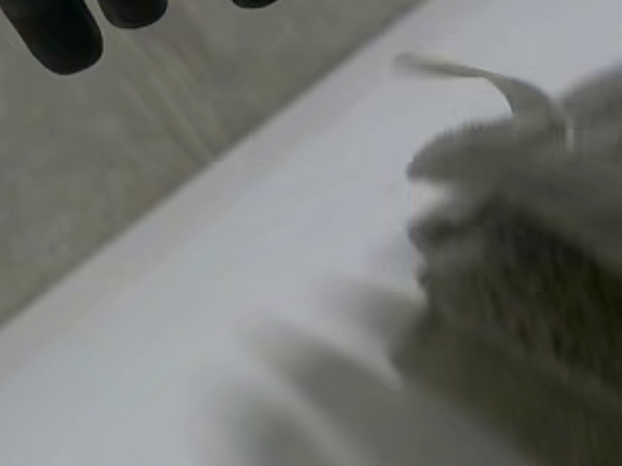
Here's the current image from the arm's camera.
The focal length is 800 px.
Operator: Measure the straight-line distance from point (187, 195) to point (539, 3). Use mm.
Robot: 275
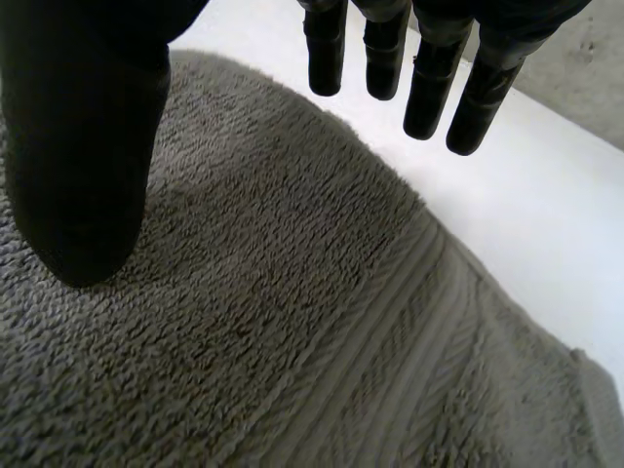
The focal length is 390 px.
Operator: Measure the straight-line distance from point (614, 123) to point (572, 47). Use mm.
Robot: 105
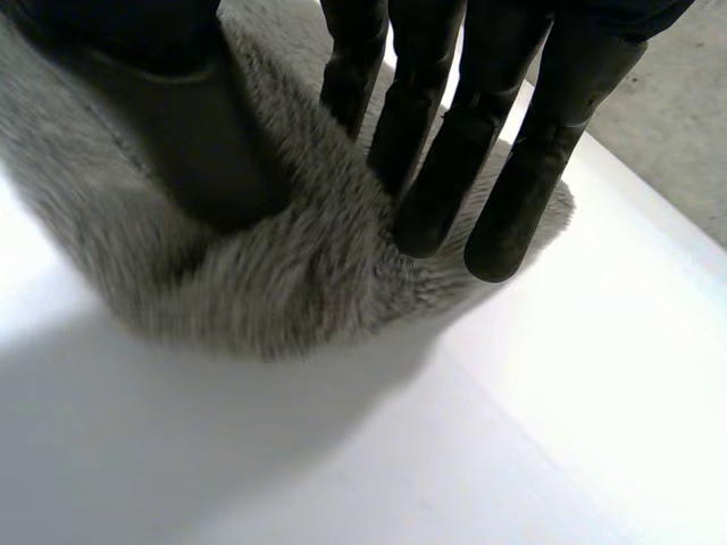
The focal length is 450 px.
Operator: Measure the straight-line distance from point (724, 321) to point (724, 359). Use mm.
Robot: 65
